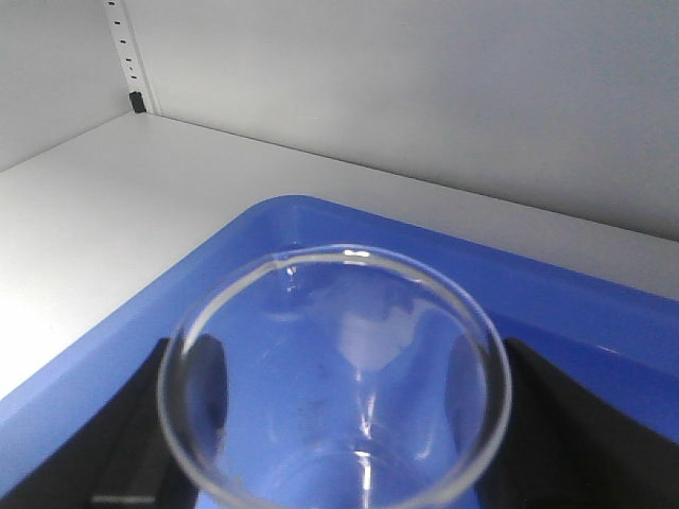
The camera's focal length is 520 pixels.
Q1. Check whether the distance from the camera to the point at (337, 98) exceeds 100 cm. Answer in JSON.
A1. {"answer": false}

Q2. I'd like the distance from the camera to the point at (632, 120). Report lengths in centimeters. Answer in JSON.
A2. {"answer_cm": 34.7}

Q3. Is the camera closer to the point at (604, 125) than to the point at (333, 132)? Answer in JSON.
A3. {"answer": true}

Q4. Depth comparison between the point at (541, 323) and the point at (250, 392): which is farther? Answer in JSON.
A4. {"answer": "point at (541, 323)"}

Q5. Looking at this photo, what's the depth of the point at (122, 125) (centimeters)? Answer in JSON.
A5. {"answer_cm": 59.2}

Q6. What is the distance between the point at (122, 125) and the point at (632, 120), measured point to point (centimeters)? Answer in JSON.
A6. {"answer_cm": 50.2}

